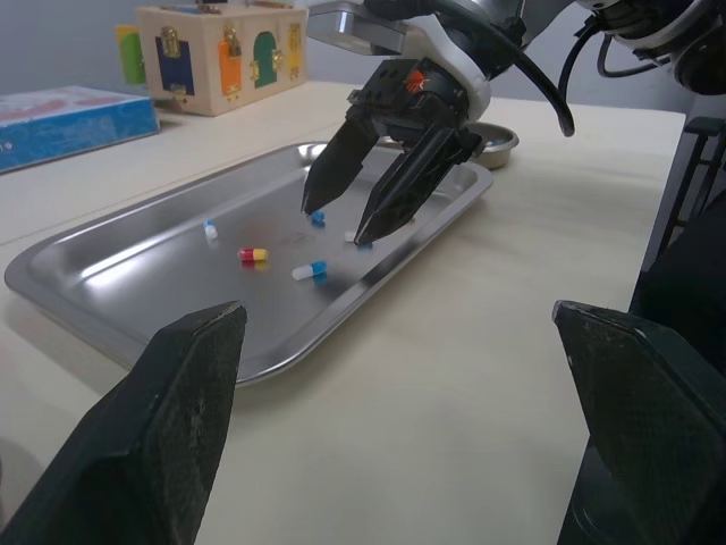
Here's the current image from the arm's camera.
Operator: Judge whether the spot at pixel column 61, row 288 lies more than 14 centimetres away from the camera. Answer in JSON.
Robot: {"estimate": true}
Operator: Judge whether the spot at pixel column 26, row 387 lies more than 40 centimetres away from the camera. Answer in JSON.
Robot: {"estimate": false}
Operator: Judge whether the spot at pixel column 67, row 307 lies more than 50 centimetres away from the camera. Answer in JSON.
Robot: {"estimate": false}
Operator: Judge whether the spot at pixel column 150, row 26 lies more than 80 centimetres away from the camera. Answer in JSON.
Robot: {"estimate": false}
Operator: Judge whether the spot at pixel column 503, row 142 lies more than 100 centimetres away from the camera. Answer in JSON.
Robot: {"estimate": false}
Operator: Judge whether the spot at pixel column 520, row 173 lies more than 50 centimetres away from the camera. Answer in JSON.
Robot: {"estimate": false}
